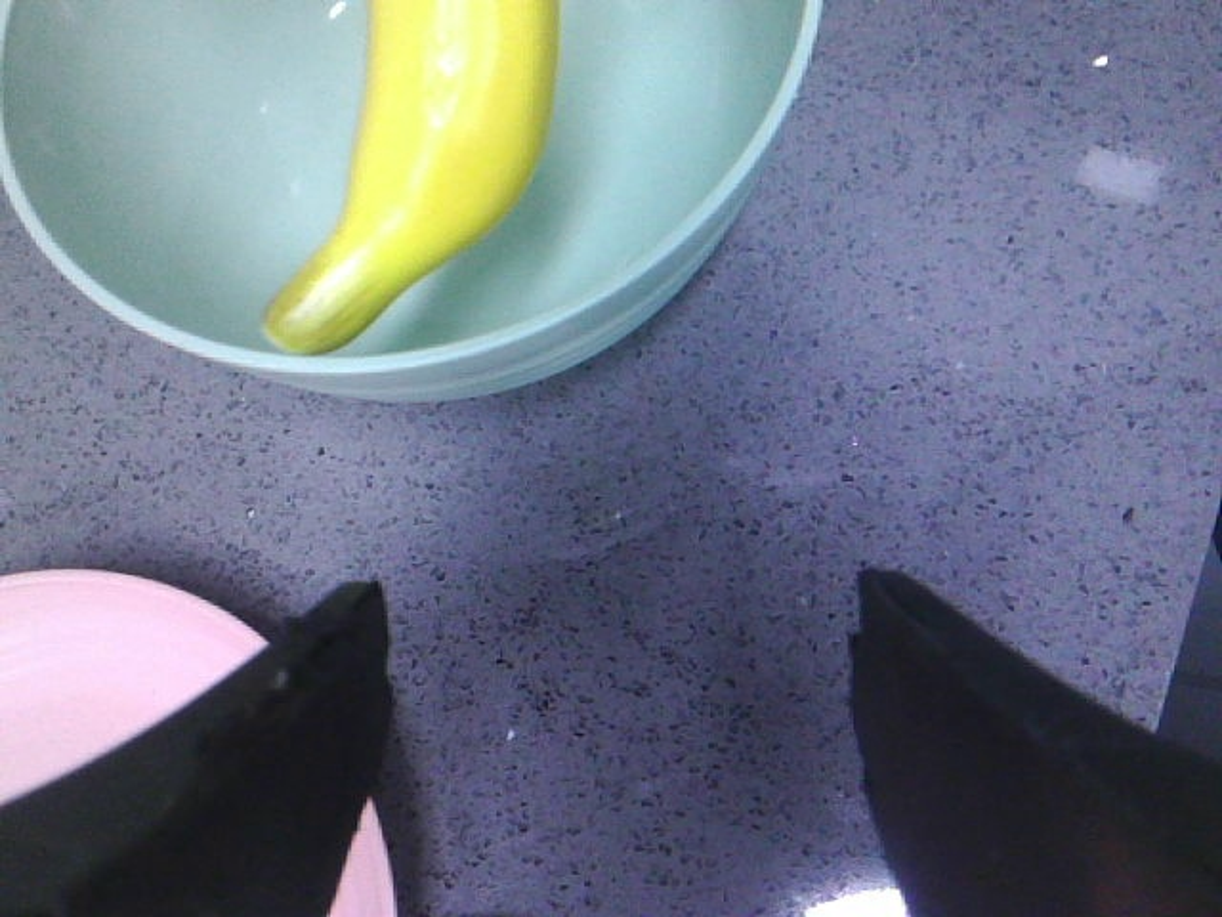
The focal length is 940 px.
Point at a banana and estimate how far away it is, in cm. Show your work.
Pixel: (461, 71)
Endpoints: (353, 152), (514, 205)
Apparent span = √((514 − 353)² + (205 − 152)²) = 169 px
True span ≈ 3.8 cm
Depth = focal length × true span / apparent span = 940 × 3.8 / 169 = 21.1 cm
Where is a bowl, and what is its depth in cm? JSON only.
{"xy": [180, 128], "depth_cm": 25.8}
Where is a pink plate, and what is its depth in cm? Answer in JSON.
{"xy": [104, 650], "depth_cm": 25.5}
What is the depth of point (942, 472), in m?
0.26
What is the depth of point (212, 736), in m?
0.08
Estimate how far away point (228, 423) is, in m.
0.28
